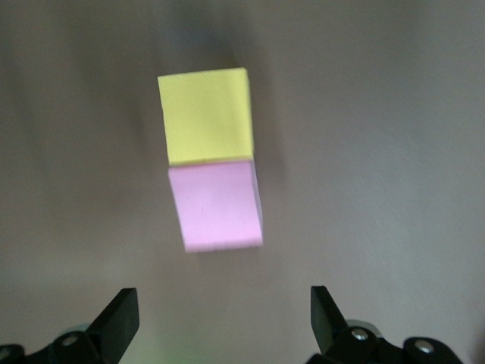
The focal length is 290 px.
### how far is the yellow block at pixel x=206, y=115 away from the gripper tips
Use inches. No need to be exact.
5 in

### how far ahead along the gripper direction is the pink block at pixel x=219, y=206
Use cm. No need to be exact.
6 cm

